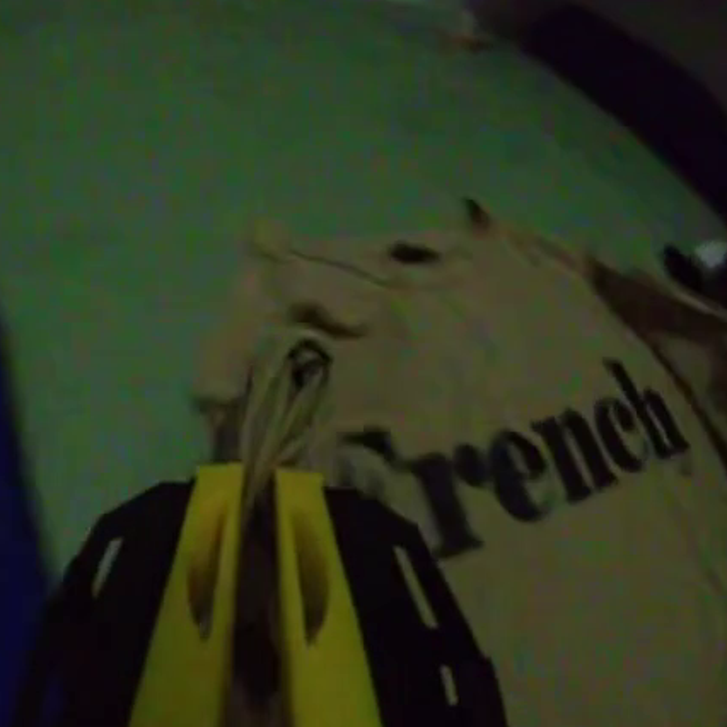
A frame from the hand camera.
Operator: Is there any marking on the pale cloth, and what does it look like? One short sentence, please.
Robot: It has dark, bold lettering that appears to read "French".
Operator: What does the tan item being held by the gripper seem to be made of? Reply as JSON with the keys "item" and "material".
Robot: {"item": "tan item held by the gripper", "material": "fabric"}
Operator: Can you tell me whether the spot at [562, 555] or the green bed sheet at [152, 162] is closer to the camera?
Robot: The spot at [562, 555].
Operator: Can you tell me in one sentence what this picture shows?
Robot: In a dimly lit scene, a black and yellow gripper is pinching a piece of printed tan cloth that lies on a green surface.
